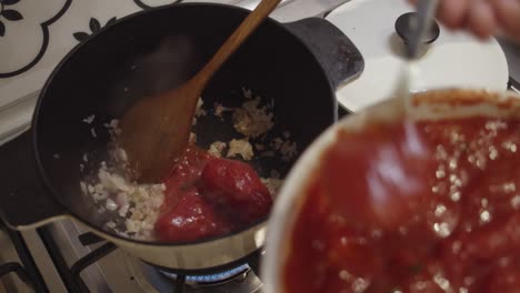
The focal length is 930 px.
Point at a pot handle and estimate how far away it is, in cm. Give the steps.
Location: (330, 49)
Edge pixels: (300, 20), (357, 77)
Size in pixels = √((357 − 300)² + (77 − 20)²) = 81 px
Real size ≈ 6.9 cm
Depth = focal length × real size / size in pixels = 930 × 6.9 / 81 = 79.2 cm
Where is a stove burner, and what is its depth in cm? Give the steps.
Location: (213, 276)
Edge pixels: (163, 274), (250, 269)
Size in pixels = √((250 − 163)² + (274 − 269)²) = 87 px
Real size ≈ 7.3 cm
Depth = focal length × real size / size in pixels = 930 × 7.3 / 87 = 78.0 cm
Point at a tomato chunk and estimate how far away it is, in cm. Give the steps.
Location: (191, 220)
Edge pixels: (156, 224), (222, 216)
Size in pixels = √((222 − 156)² + (224 − 216)²) = 66 px
Real size ≈ 5.5 cm
Depth = focal length × real size / size in pixels = 930 × 5.5 / 66 = 77.5 cm
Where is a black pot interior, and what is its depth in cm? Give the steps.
Location: (161, 69)
Edge pixels: (35, 120), (312, 56)
Size in pixels = √((312 − 35)² + (120 − 56)²) = 284 px
Real size ≈ 25.0 cm
Depth = focal length × real size / size in pixels = 930 × 25.0 / 284 = 81.9 cm
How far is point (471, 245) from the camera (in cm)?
58.2
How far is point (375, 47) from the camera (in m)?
0.87
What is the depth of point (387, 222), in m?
0.57
